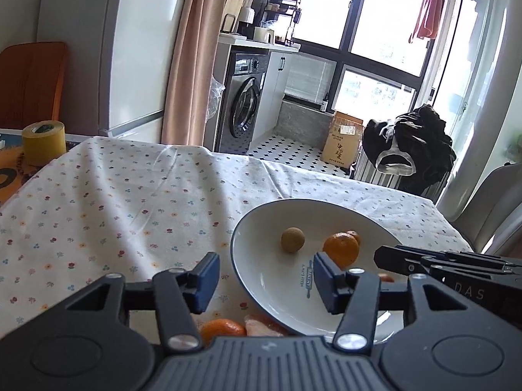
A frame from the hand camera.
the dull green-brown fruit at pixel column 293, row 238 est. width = 1.0 inches
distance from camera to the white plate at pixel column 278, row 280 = 10.9 inches
